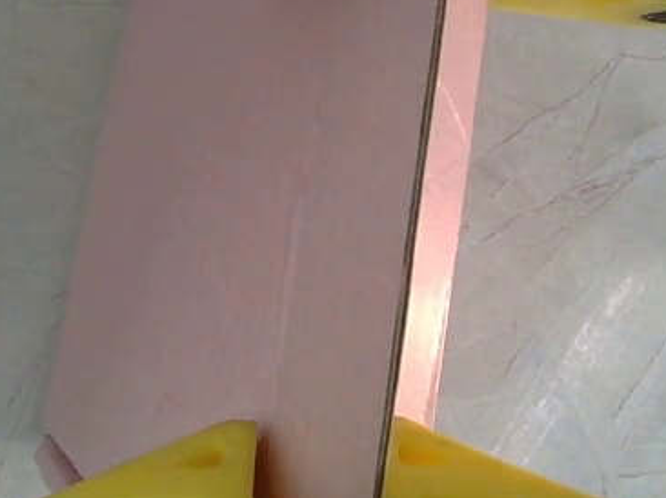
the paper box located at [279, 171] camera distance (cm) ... 10
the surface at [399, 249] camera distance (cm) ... 8
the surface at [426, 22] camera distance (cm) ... 8
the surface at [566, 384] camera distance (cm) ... 24
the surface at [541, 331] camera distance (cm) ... 24
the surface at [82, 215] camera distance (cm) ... 21
